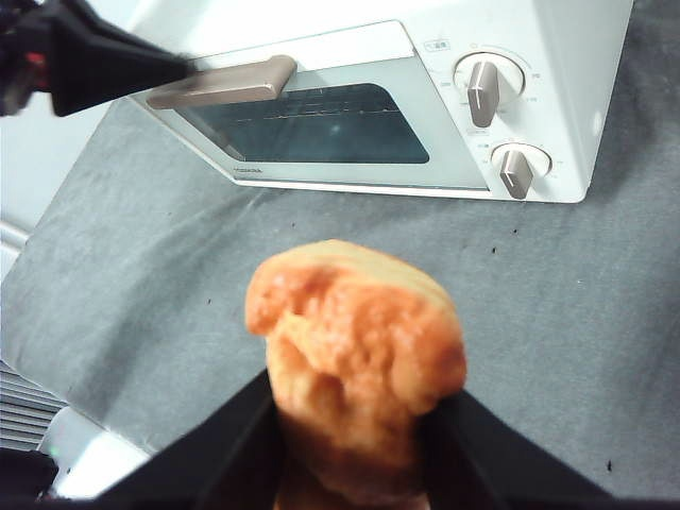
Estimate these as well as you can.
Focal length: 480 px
far object the spot at 377,264 vs the spot at 68,386:
spot at 68,386
the spot at 170,401/the golden-brown bread at 356,352 closer to camera:
golden-brown bread at 356,352
Euclidean the spot at 257,409–the oven at 563,64 (cm):
23
the spot at 548,68 vs the spot at 285,360 closest:
spot at 285,360
